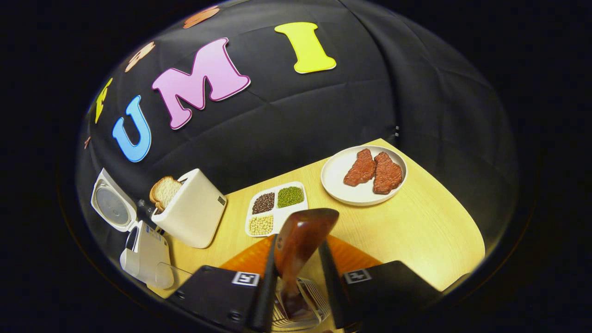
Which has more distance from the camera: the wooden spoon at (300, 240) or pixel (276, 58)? pixel (276, 58)
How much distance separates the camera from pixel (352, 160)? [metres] ~0.378 m
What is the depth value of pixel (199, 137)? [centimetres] ~45.1 cm
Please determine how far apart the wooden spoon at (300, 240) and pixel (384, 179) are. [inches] ~10.2 in
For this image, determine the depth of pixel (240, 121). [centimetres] ~46.2 cm
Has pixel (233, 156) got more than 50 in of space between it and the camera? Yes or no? no
